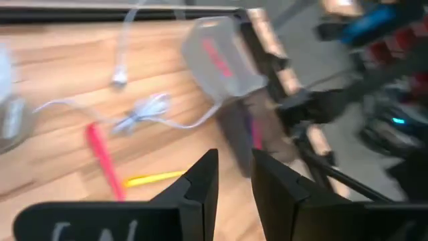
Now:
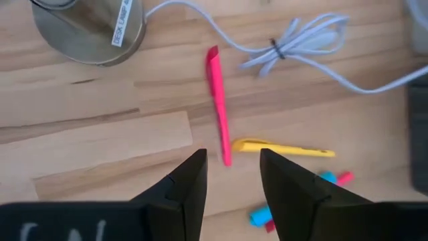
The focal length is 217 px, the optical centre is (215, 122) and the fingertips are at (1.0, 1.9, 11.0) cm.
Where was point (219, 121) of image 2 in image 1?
[106, 172]
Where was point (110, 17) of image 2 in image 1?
out of view
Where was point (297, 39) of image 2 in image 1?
[144, 108]
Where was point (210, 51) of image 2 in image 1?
[89, 127]
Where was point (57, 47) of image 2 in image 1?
out of view
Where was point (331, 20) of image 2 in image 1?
[158, 96]
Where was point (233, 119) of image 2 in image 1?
[116, 168]
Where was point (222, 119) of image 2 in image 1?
[108, 169]
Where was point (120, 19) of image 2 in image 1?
[8, 119]
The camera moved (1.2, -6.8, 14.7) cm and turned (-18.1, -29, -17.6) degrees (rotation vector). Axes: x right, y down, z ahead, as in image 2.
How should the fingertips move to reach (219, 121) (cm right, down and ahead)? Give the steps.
In image 1: (106, 172)
Lens distortion: small
Without the rotation = (106, 172) rotated by (18.1, 29, 17.6) degrees = (225, 85)
Shift in y = 85 - 121 = -36 px
Pixels from centre = 85 - 122 = -37 px
Depth = (focal length * move down - pixels from centre * move ahead) / shift = (217 * (-6.8) - (-37) * 14.7) / (-36) = (-1475.6 - (-543.9)) / (-36) = -931.7 / (-36) = 25.9 cm
Right of the camera = (x - centre x) * depth / focal length = (219 - 215) * 25.9 / 217 = 0.5 cm
Down from the camera = (y - centre y) * depth / focal length = (121 - 122) * 25.9 / 217 = -0.1 cm
From the fingertips = (right, down, depth) - fingertips = (0.5, -0.1, 25.9) - (1.0, 1.9, 11.0) = (-0.5, -2.0, 14.9) cm
Between the fingers? no
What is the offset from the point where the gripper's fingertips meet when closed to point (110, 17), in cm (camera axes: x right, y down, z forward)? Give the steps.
In image 1: out of view, so can't triangulate
Estimated depth ~ 20.4 cm
Right of the camera = (x - centre x) * depth / focal length = (110 - 215) * 20.4 / 217 = -9.9 cm
Down from the camera = (y - centre y) * depth / focal length = (17 - 122) * 20.4 / 217 = -9.9 cm
From the fingertips = (right, down, depth) - fingertips = (-9.9, -9.9, 20.4) - (1.0, 1.9, 11.0) = (-10.9, -11.8, 9.4) cm
Between the fingers? no
